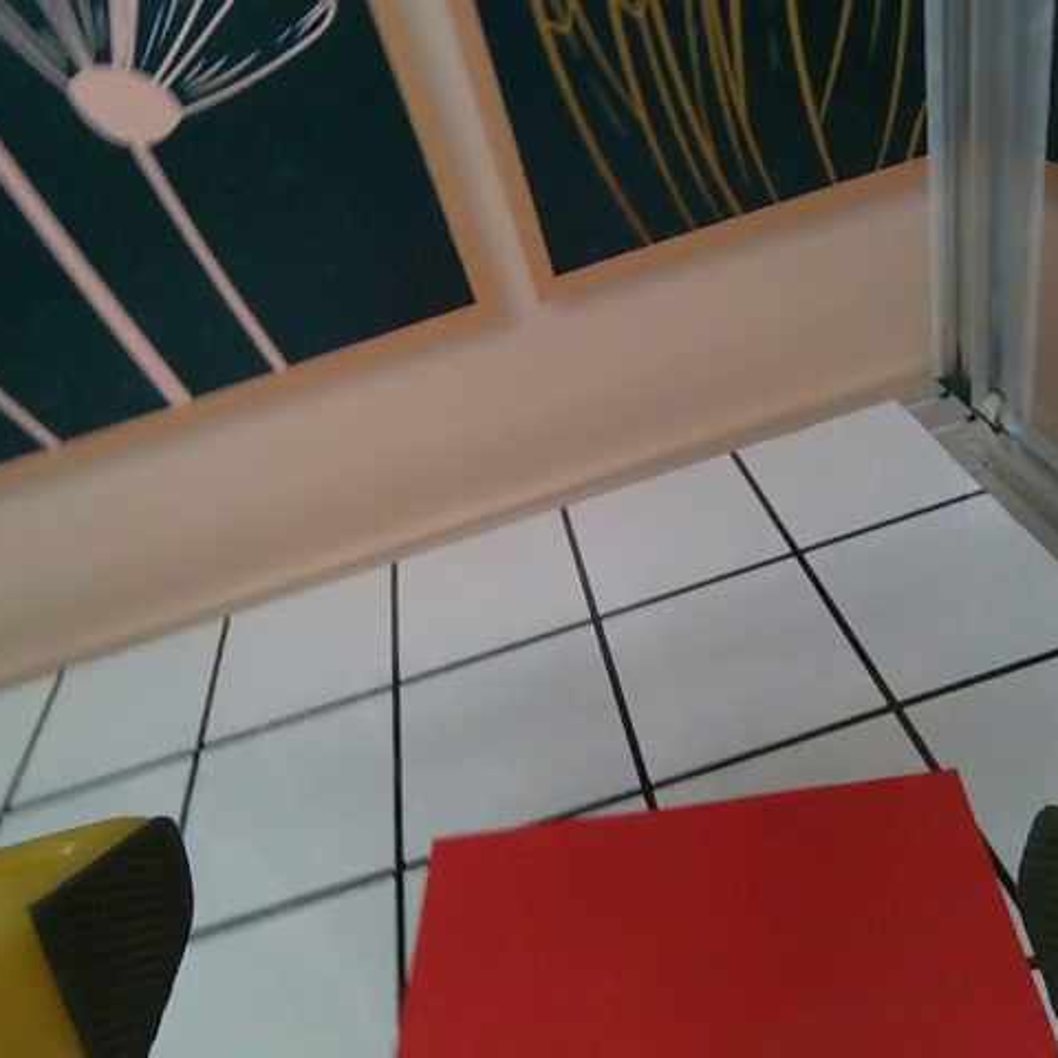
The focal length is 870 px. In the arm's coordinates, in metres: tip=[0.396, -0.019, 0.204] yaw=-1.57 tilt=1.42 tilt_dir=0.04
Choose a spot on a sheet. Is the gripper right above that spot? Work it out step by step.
Sheet: at (719, 926)
Where the gripper would land: below the image
Error right in the image ≈ -0.010 m
Error up in the image ≈ 0.103 m
Image right, in the arm's axes = (cos(yaw), sin(yaw)) = (cos(-1.57), sin(-1.57)) = (0.001, -1.000)
Image up, in the arm's axes = (-sin(yaw), cos(yaw)) = (1.000, 0.001)
Move = error right * image right + error up * image up = -0.010 * (0.001, -1.000) + 0.103 * (1.000, 0.001) = (0.103, 0.010) m
Goal = tip + move = (0.396, -0.019) + (0.103, 0.010) = (0.499, -0.009) m
Length of the move = sqrt(0.103^2 + 0.010^2) = 0.103 m
Lined up (within 0.02 m)? 0.103 >= 0.02, so no
